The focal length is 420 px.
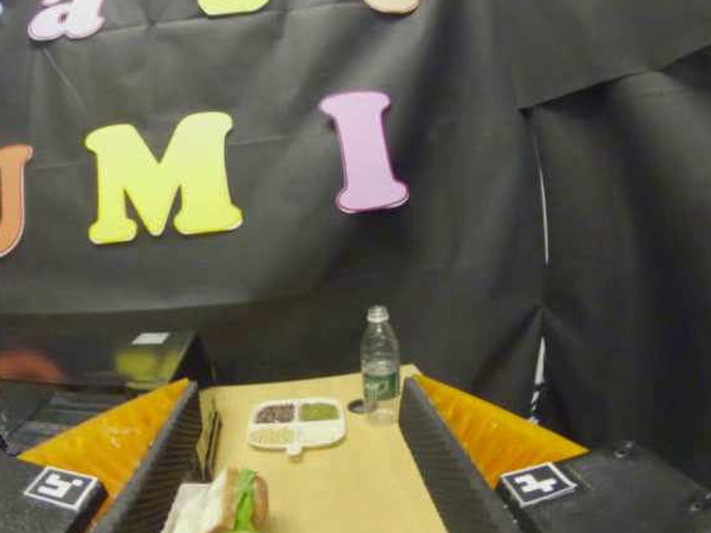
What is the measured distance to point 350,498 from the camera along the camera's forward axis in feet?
1.40

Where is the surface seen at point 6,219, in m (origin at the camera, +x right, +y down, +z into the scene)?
(-0.835, -0.106, 0.707)

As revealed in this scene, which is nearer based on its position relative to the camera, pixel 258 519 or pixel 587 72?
pixel 258 519

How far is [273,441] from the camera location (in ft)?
1.81

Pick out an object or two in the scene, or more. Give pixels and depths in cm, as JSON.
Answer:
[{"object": "sandwich", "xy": [227, 510], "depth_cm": 29.2}, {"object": "bottle", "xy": [379, 366], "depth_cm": 58.8}]

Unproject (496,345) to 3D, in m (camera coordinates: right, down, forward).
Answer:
(0.377, 0.240, 1.012)

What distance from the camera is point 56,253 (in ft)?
2.50

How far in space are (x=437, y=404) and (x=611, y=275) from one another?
82.6 centimetres

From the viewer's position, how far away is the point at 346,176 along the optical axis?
34.91 inches

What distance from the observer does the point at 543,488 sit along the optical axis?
70 millimetres

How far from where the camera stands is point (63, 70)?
707 millimetres

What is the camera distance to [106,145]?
2.542 ft

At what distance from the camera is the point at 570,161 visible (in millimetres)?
836

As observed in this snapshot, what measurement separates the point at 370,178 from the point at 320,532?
779mm

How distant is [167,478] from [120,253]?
0.86 metres

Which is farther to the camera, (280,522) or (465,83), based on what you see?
(465,83)

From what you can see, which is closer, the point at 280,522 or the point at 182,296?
the point at 280,522

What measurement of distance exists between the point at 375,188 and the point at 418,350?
450mm
